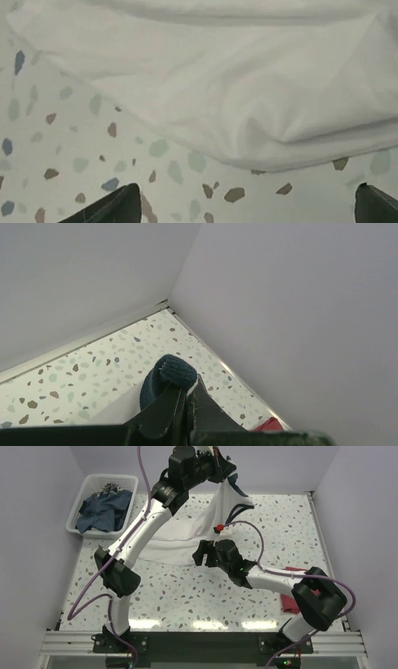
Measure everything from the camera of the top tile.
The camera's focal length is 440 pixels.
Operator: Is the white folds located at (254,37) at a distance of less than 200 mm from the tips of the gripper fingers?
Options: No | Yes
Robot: Yes
